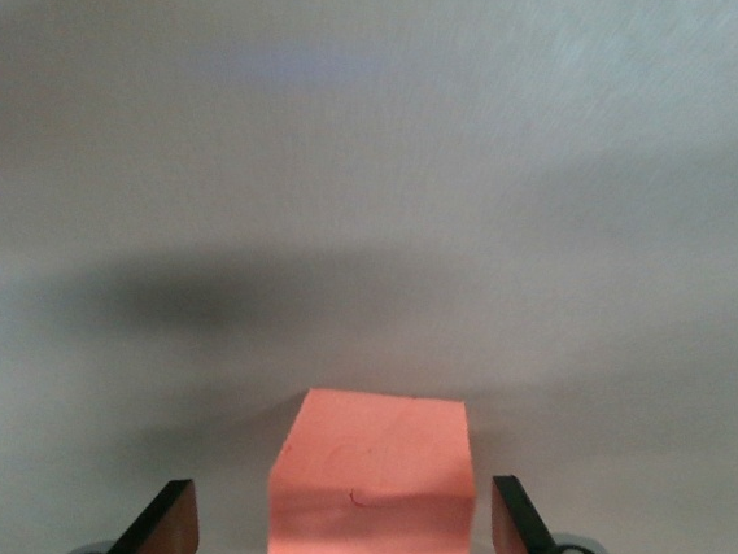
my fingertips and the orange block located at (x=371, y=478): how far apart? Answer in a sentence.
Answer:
The gap between the jaw tips and the orange block located at (x=371, y=478) is about 2.3 cm.
